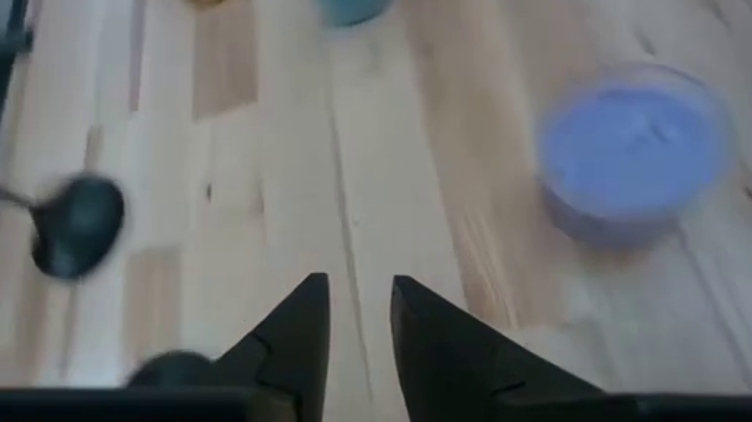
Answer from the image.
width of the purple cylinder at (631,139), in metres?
Just about 0.047 metres.
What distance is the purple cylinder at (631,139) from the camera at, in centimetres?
It's 14.4 centimetres away.
